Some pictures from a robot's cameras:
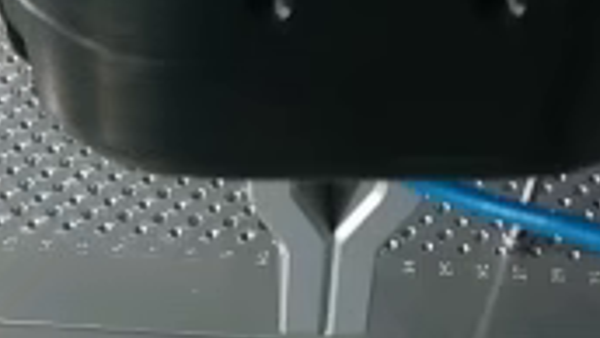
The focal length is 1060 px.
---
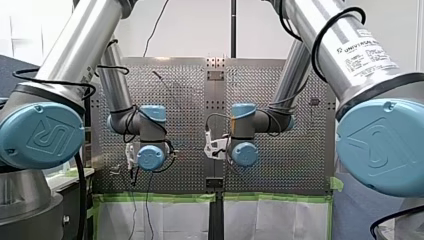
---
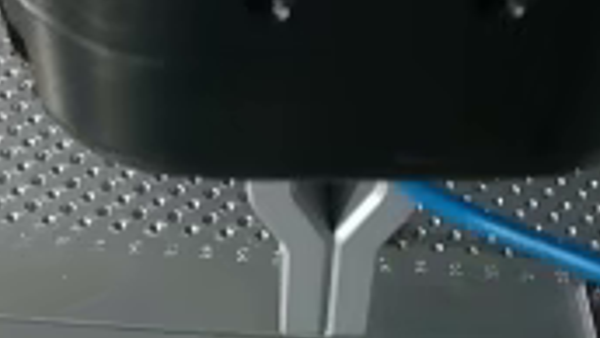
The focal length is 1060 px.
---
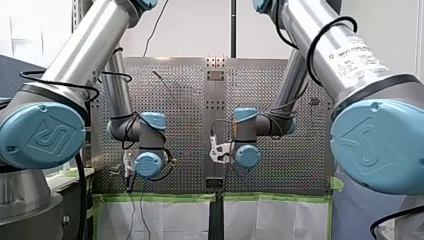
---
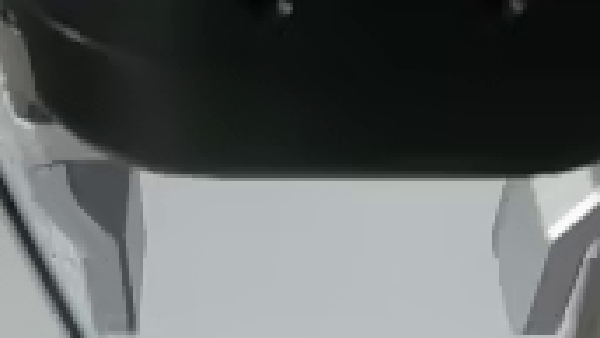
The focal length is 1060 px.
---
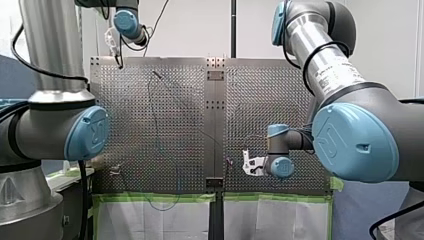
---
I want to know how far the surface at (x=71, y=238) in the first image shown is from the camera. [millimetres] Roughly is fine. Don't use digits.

Five hundred seventy-nine millimetres.

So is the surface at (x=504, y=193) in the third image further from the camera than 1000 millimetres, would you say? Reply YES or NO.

NO.

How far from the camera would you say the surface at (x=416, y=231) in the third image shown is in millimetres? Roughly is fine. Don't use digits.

Six hundred ten millimetres.

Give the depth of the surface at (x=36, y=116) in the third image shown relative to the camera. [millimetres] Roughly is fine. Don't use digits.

Six hundred forty-one millimetres.

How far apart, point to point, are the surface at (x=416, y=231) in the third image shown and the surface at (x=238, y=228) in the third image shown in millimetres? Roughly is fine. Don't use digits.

One hundred two millimetres.

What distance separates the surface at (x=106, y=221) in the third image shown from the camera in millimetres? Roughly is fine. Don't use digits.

Five hundred eighty-eight millimetres.

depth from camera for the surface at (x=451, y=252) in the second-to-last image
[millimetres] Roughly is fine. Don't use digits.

Four hundred seven millimetres.

